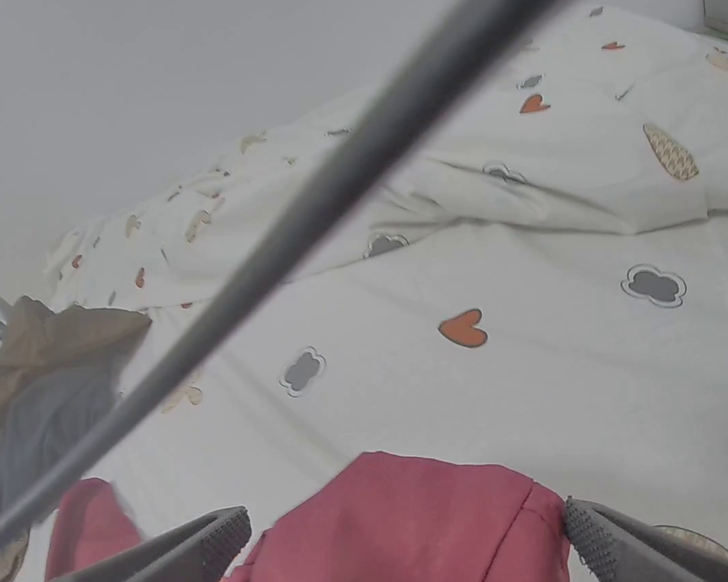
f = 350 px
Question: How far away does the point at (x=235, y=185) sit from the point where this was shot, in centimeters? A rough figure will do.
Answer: The camera is 53 cm from the point at (x=235, y=185).

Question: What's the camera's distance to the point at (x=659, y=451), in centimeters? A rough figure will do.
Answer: I'd say 13 cm.

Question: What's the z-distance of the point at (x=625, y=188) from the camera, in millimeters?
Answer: Depth: 217 mm.

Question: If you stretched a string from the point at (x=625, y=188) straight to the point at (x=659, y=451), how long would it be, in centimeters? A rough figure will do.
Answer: The distance is about 19 cm.

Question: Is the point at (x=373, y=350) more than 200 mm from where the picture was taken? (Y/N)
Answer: Y

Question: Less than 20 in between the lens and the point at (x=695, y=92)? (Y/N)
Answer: Y

